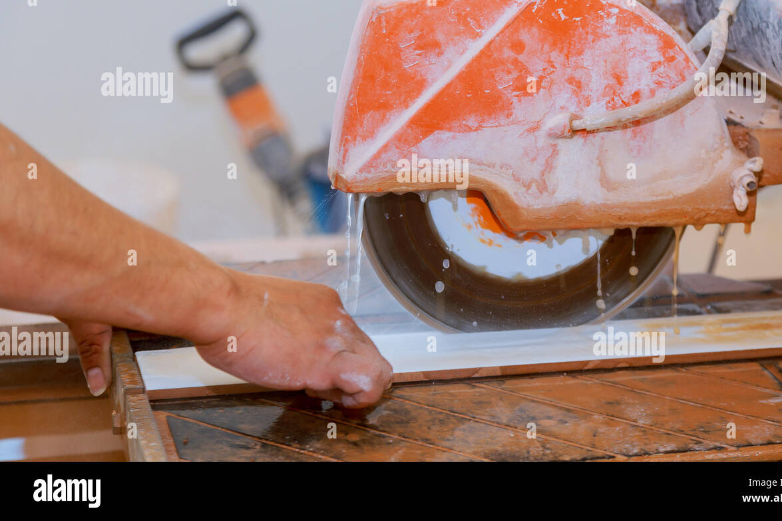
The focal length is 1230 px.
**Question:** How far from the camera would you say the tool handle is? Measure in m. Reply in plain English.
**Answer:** The tool handle appears at a camera distance of 2.2 m.

